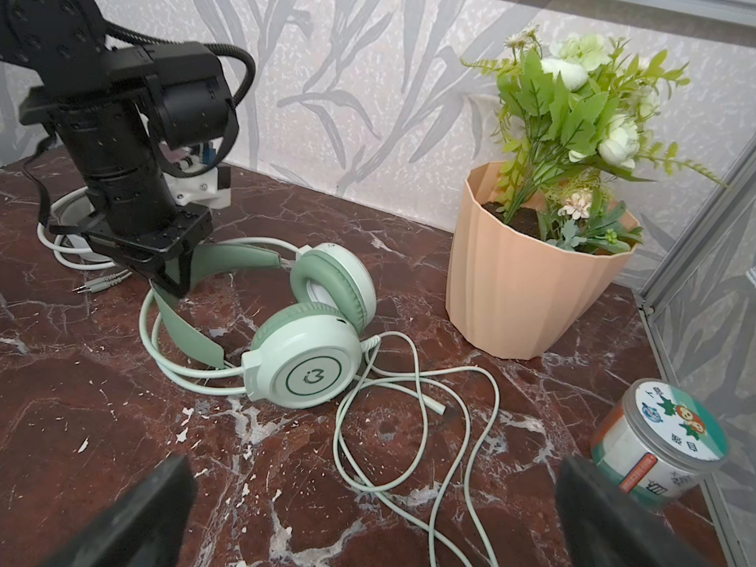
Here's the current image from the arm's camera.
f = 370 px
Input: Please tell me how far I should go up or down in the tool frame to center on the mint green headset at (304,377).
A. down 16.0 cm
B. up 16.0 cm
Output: A. down 16.0 cm
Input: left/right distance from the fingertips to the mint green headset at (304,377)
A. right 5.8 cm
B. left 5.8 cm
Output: B. left 5.8 cm
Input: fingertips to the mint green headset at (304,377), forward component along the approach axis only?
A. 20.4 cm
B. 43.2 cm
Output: A. 20.4 cm
